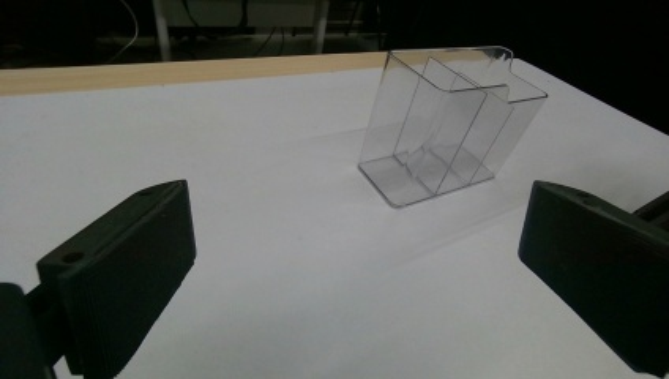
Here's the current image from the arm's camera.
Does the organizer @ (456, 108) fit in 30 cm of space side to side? yep
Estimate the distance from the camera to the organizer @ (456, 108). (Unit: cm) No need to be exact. 22
